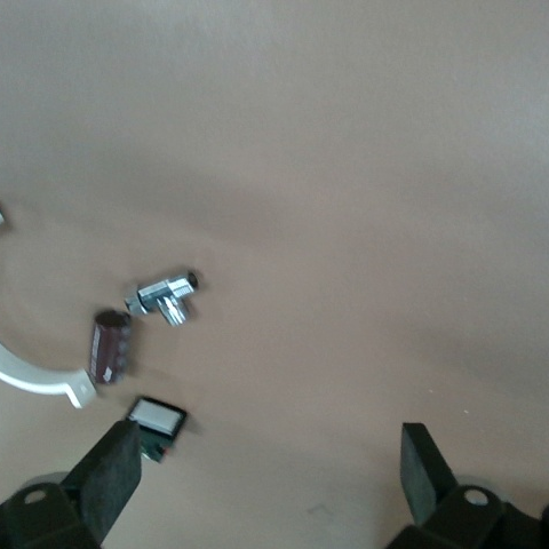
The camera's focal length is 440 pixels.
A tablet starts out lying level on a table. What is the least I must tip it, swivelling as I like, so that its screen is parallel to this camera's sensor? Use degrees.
24°
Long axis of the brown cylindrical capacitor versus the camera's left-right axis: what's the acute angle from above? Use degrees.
78°
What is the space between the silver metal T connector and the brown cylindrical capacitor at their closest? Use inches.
0.7 in
